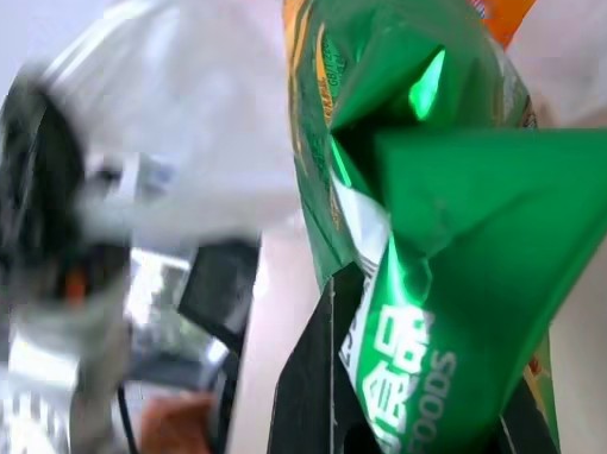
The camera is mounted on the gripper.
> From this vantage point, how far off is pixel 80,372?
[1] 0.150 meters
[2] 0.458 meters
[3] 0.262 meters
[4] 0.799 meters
3
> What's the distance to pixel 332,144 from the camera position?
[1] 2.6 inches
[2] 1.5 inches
1
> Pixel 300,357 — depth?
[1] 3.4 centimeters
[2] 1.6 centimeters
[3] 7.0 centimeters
3
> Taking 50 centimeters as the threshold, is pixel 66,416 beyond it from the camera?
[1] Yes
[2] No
2
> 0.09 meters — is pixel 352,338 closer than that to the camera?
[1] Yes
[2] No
1
